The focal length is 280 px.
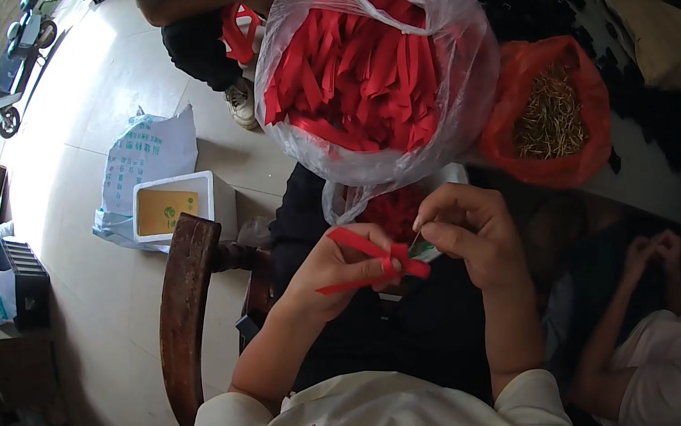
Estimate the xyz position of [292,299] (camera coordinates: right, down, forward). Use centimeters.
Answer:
(-4.4, 7.8, 23.9)

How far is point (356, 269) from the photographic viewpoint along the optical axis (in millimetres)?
221

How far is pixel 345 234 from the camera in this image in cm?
24.3

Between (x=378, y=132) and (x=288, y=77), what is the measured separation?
0.130 metres

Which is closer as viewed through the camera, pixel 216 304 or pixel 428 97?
pixel 428 97

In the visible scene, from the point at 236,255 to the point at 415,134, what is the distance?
0.419 meters

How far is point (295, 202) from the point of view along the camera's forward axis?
557mm

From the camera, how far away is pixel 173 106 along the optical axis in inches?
39.81

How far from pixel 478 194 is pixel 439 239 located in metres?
0.045

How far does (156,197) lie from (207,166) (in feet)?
0.785

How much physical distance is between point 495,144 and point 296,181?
42.7 centimetres

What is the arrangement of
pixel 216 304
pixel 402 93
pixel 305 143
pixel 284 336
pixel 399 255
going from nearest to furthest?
pixel 399 255 < pixel 284 336 < pixel 402 93 < pixel 305 143 < pixel 216 304

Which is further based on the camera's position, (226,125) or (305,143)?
(226,125)

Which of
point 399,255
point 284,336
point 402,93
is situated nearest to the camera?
point 399,255

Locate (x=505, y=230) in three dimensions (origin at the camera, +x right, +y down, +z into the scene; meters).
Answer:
(0.124, 0.015, 0.183)

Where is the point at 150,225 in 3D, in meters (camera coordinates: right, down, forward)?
(-0.599, 0.047, 0.725)

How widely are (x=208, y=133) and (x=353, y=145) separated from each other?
875 mm

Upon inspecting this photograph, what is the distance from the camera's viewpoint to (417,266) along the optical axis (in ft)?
0.690

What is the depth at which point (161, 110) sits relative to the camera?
101.3 centimetres

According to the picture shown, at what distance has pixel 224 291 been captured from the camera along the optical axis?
0.957 metres

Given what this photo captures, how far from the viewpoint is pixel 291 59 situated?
1.004 ft

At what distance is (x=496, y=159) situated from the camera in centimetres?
28.7
